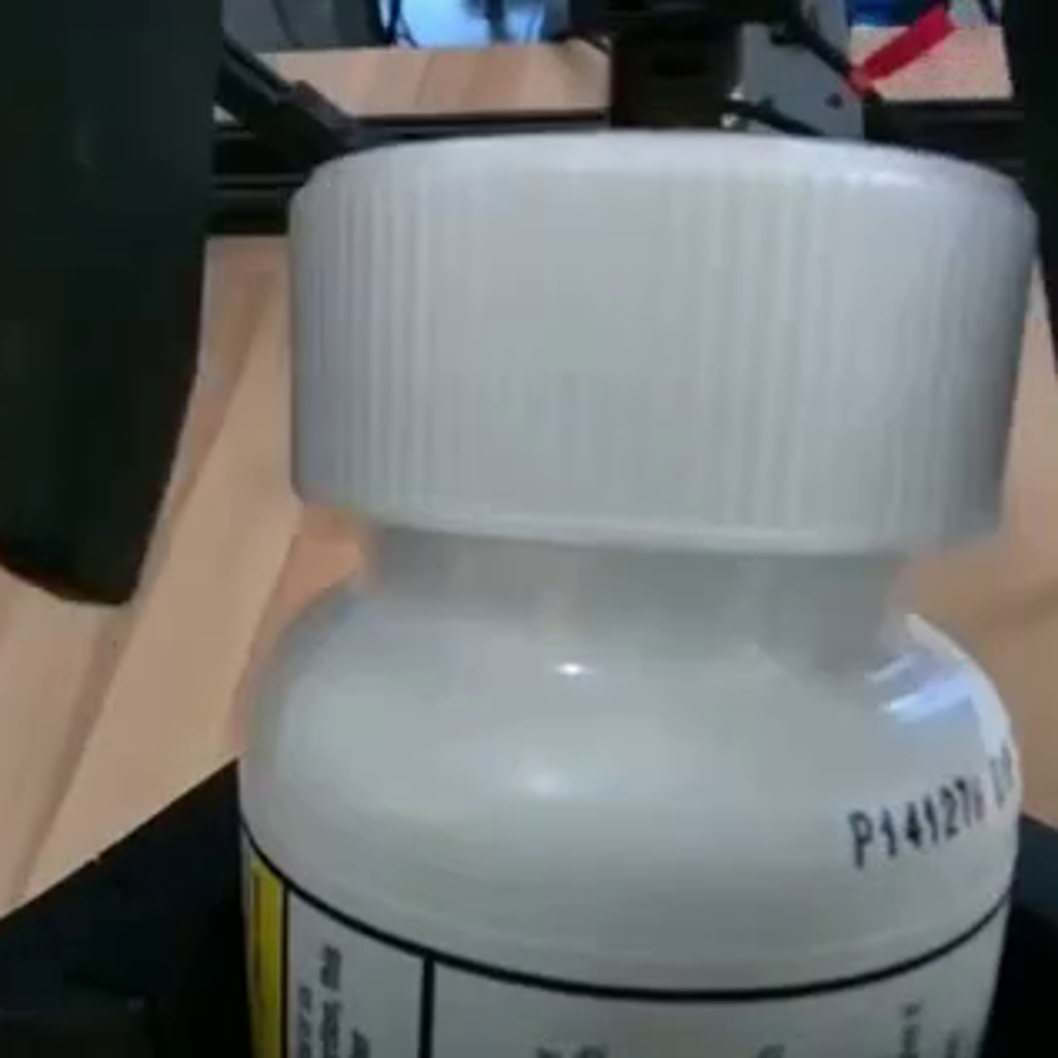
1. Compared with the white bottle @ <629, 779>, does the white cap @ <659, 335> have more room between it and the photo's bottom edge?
Yes.
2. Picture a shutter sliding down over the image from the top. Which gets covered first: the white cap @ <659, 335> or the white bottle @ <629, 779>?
The white cap.
